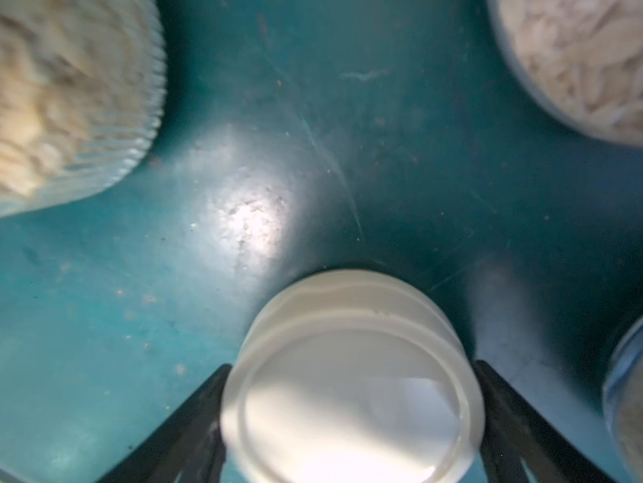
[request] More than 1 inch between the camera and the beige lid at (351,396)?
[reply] Yes.
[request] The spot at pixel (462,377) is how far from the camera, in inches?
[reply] ~2.9 inches.
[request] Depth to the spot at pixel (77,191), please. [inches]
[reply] ~3.0 inches.
